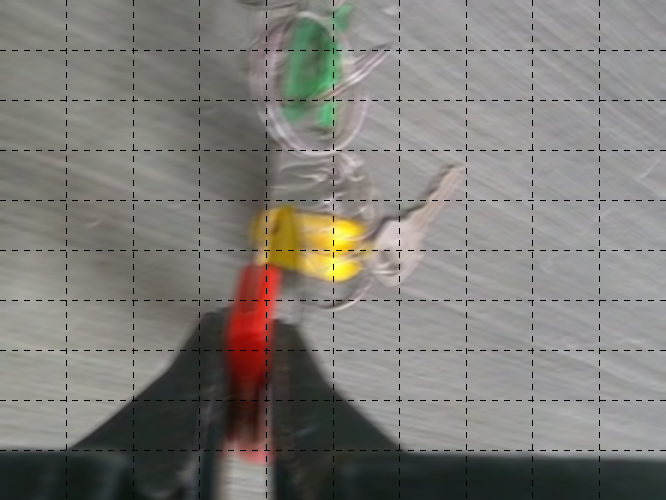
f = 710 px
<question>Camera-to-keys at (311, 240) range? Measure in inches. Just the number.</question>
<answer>9.0</answer>
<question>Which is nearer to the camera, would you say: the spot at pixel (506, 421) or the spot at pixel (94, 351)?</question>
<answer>spot at pixel (94, 351)</answer>
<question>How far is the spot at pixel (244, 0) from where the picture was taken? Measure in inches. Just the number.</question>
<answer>8.1</answer>
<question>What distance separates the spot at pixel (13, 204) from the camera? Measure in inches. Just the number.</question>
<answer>7.2</answer>
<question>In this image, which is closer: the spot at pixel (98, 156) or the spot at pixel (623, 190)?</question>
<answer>spot at pixel (98, 156)</answer>
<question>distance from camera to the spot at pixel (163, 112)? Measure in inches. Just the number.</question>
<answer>8.0</answer>
